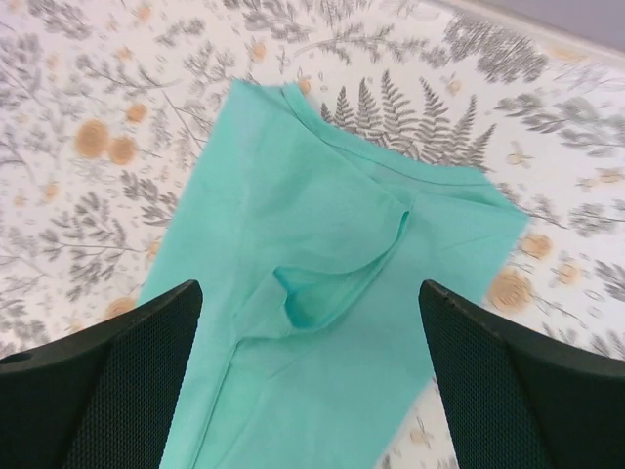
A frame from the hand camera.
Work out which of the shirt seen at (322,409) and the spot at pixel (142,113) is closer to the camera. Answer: The shirt seen at (322,409) is closer to the camera.
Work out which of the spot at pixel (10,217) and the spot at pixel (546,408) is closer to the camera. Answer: The spot at pixel (546,408) is closer to the camera.
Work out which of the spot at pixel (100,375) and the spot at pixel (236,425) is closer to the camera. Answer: The spot at pixel (100,375) is closer to the camera.
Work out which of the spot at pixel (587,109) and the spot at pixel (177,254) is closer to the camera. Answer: The spot at pixel (587,109) is closer to the camera.
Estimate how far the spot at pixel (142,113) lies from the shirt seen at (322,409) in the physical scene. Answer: It's about 31.3 centimeters.
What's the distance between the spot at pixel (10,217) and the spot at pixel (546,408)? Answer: Best guess: 48.1 centimeters.
